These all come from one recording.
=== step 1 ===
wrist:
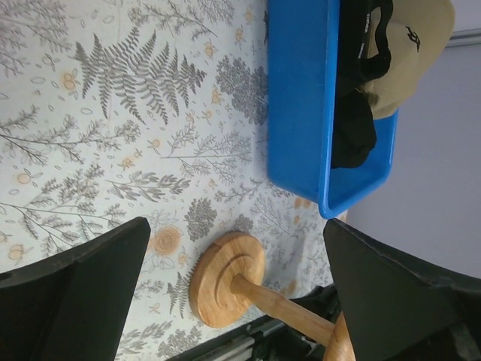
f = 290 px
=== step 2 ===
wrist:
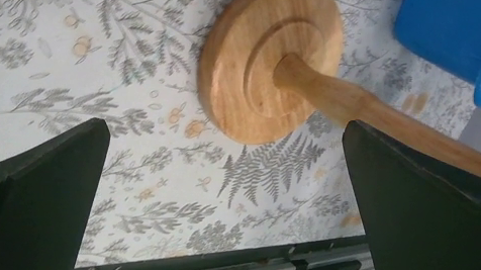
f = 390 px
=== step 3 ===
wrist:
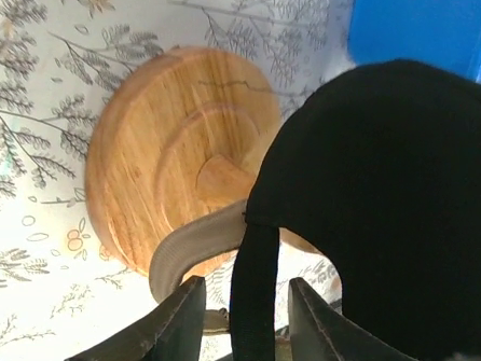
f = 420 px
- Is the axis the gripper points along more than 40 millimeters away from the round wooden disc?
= No
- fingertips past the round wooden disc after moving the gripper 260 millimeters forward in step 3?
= Yes
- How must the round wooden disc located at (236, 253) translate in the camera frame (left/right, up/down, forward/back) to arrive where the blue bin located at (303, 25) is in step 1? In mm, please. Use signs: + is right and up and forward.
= [92, 323, -62]
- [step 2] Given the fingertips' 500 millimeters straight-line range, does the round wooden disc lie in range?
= Yes
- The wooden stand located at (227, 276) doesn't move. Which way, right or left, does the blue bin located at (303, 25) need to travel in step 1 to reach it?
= left
